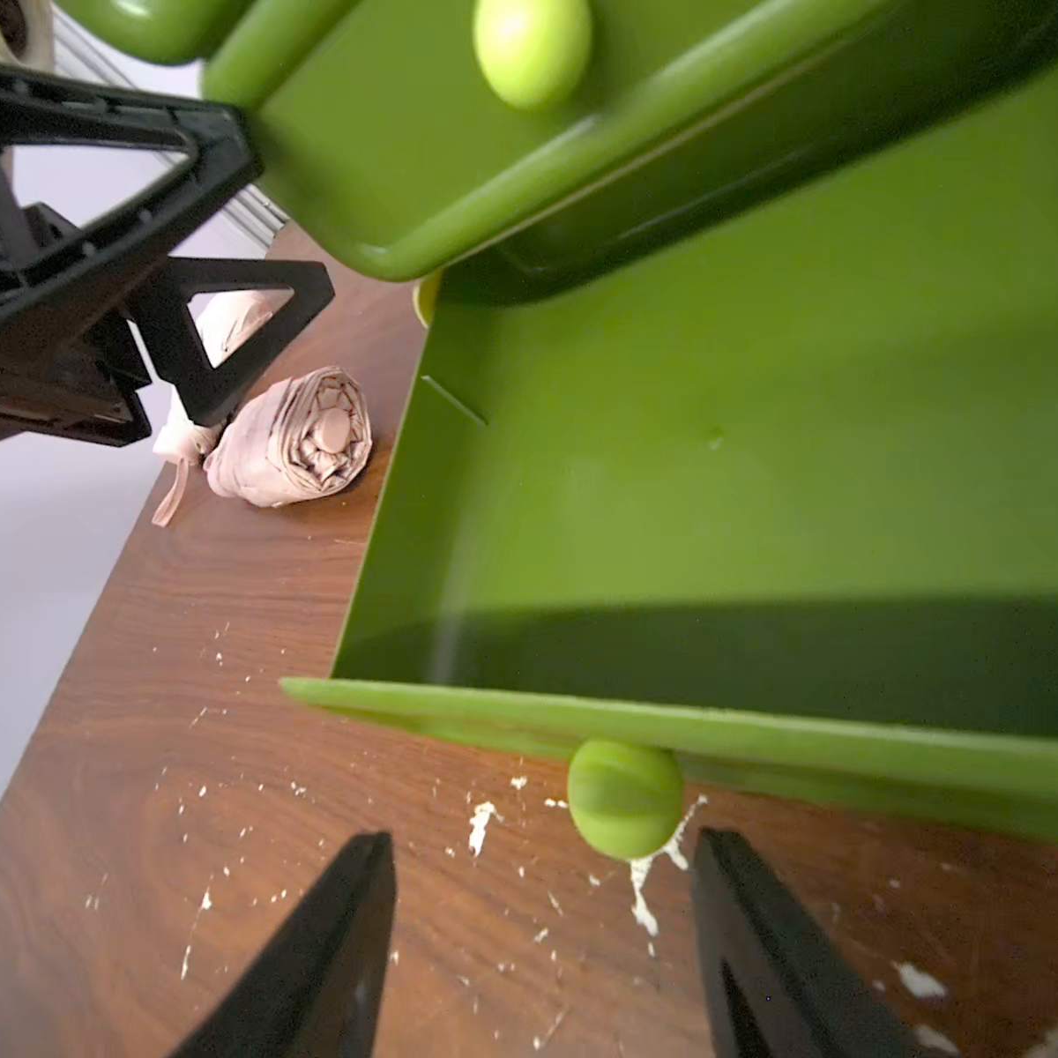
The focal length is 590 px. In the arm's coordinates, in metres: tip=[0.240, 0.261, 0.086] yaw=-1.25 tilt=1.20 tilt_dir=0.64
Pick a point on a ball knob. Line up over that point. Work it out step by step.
Ball knob: pixel (622, 797)
Going straight down, the gripper lands at: (703, 906)
Error right in the image ≈ 0.009 m (measured parallel to the ground, though from here the point appears left of the landing spot)
Error up in the image ≈ 0.012 m
Image right, in the arm's axes = (cos(yaw), sin(yaw)) = (cos(-1.25), sin(-1.25)) = (0.315, -0.949)
Image up, in the arm's axes = (-sin(yaw), cos(yaw)) = (0.949, 0.315)
Move = error right × image right + error up × image up = 0.009 × (0.315, -0.949) + 0.012 × (0.949, 0.315) = (0.014, -0.005) m
Target = tip + move = (0.240, 0.261) + (0.014, -0.005) = (0.254, 0.256) m
Distance to move = √(0.014² + (-0.005)²) = 0.015 m
Lined up to begin with (within 0.02 m)? 0.015 < 0.02, so yes
